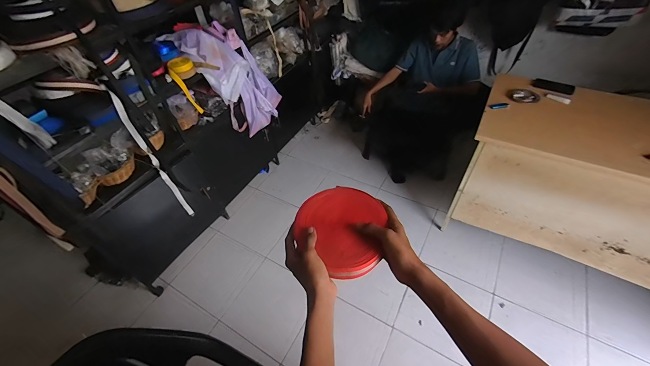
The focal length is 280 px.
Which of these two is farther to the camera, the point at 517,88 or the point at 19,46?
the point at 517,88

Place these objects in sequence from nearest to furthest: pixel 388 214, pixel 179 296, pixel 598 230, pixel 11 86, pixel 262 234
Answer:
pixel 388 214 < pixel 11 86 < pixel 598 230 < pixel 179 296 < pixel 262 234

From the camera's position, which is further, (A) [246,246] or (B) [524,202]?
(A) [246,246]

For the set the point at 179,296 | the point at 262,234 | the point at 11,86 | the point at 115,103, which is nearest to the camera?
the point at 11,86

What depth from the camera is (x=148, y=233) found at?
1.40 meters

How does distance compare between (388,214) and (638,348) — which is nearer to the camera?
(388,214)

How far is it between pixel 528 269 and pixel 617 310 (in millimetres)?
372

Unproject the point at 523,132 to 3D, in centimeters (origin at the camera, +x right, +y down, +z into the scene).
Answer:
(83.7, -21.1, 118.5)

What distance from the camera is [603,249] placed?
1254 mm

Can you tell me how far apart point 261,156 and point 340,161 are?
0.58 metres

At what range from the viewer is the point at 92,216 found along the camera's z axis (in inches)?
43.42

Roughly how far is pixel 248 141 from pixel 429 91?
4.020 feet

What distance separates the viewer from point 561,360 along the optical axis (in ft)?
4.08

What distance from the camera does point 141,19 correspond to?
1.03m

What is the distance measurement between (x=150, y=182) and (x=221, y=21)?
892mm

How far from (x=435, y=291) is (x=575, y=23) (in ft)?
6.58

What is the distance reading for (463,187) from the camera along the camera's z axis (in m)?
1.42

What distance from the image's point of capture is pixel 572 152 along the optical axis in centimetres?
108.1

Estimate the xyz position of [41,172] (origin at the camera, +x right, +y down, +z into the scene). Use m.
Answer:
(-0.907, -0.032, 0.896)

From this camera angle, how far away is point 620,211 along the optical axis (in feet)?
3.61

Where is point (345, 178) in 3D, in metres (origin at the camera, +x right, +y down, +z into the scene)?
(0.148, -0.035, 2.009)

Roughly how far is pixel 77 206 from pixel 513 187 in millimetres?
1772

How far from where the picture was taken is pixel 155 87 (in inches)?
45.82
